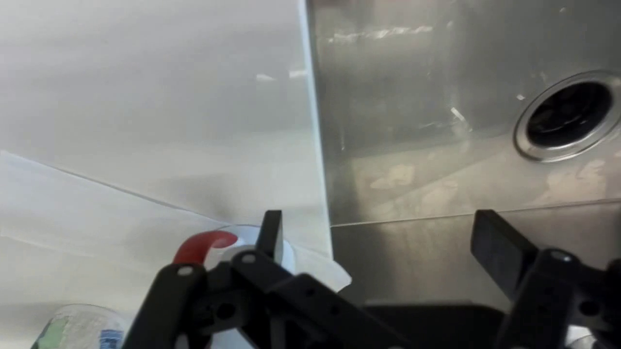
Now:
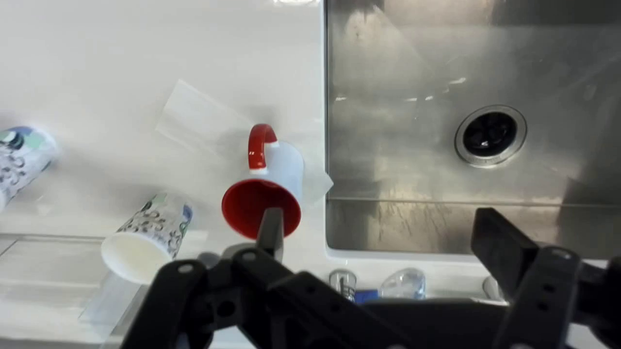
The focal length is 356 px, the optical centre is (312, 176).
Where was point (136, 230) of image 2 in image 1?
out of view
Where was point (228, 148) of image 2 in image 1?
[149, 246]
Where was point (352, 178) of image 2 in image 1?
[361, 198]
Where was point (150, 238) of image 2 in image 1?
out of view
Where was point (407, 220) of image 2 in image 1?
[447, 253]
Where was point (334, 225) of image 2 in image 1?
hidden
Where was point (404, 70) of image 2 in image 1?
[440, 37]
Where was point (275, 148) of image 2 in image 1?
hidden
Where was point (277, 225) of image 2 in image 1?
on the gripper
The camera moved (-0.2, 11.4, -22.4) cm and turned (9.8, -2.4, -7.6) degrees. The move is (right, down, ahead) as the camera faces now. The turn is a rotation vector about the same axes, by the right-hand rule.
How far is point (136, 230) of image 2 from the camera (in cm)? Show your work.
Match in image 1: out of view, so can't triangulate
Estimated depth: about 41.8 cm
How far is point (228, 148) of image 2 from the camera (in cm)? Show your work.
Match in image 1: (149, 246)
Lens distortion: small
Corrected for the turn = (149, 246) rotated by (-9.8, 2.4, 7.6) degrees = (148, 288)
Shift in y = 288 - 148 = 140 px
Pixels from centre = 288 - 176 = 112 px
Depth = (focal length * move down - pixels from centre * move ahead) / shift = (356 * 11.4 - 112 * (-22.4)) / 140 = (4058.4 - (-2508.8)) / 140 = 6567.2 / 140 = 46.9 cm
